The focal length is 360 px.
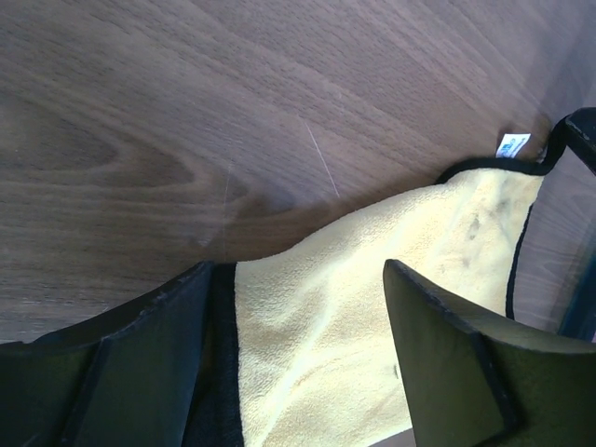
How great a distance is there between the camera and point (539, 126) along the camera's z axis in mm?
282

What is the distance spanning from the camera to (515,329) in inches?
3.05

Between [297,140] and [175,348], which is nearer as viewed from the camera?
[175,348]

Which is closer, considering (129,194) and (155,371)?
(155,371)

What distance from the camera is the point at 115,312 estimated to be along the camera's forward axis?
91 mm

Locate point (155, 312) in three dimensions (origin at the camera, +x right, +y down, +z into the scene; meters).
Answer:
(-0.037, 0.023, 0.091)

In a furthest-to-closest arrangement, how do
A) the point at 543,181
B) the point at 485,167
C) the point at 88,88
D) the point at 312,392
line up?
the point at 543,181 → the point at 485,167 → the point at 312,392 → the point at 88,88

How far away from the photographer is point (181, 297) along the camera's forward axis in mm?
109

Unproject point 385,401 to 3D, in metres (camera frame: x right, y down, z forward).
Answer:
(0.057, 0.122, 0.242)

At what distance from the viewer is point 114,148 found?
0.398 ft

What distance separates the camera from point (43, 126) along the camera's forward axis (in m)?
0.109

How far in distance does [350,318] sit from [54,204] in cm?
14.5

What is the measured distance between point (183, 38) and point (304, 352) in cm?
14.1

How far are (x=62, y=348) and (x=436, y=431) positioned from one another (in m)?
0.089

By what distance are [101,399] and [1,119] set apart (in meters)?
0.088

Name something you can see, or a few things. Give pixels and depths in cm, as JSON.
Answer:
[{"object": "yellow cloth", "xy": [372, 279], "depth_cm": 20.1}]

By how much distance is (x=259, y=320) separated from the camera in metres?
0.152

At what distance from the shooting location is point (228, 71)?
0.136m
